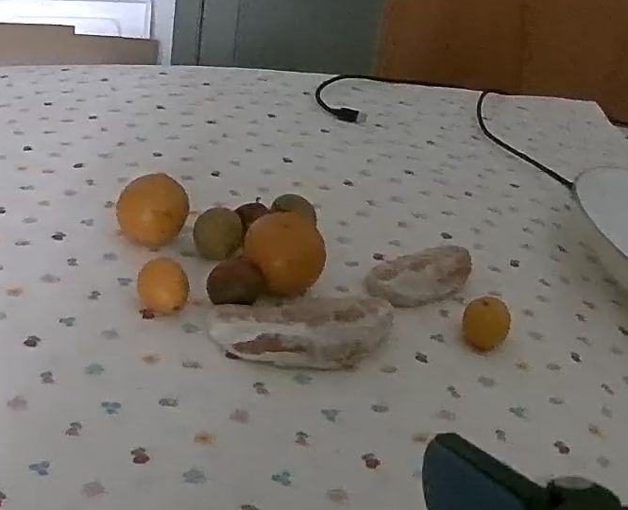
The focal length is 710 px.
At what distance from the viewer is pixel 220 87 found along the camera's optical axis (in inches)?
23.39

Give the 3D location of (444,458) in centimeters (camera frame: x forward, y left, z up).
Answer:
(12.9, -2.6, -3.8)

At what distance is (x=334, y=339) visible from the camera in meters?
0.302

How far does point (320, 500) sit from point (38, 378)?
0.405 ft

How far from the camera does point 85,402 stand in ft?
0.861

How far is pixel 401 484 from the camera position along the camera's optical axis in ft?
0.850

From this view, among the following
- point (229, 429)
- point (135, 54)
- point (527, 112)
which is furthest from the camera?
point (135, 54)

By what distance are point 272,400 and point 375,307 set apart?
70mm

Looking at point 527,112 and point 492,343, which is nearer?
point 492,343

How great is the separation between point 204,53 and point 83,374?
163.0 cm

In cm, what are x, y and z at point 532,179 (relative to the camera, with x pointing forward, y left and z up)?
(53.8, -17.4, 5.9)

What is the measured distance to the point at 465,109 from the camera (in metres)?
0.656

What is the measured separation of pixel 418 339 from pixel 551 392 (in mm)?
71

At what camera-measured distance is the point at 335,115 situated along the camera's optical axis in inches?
22.70

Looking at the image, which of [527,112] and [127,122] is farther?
[527,112]

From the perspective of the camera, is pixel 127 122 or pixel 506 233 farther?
pixel 127 122

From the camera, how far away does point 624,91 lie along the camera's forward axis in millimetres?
914

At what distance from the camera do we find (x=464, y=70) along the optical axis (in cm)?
87.1

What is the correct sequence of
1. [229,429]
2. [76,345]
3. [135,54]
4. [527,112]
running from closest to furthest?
1. [229,429]
2. [76,345]
3. [527,112]
4. [135,54]

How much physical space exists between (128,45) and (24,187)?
1408 mm

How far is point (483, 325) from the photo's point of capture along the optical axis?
33.5 centimetres

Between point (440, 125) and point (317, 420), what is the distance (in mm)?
388

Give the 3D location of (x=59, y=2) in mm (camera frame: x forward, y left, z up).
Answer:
(1616, 622, 646)
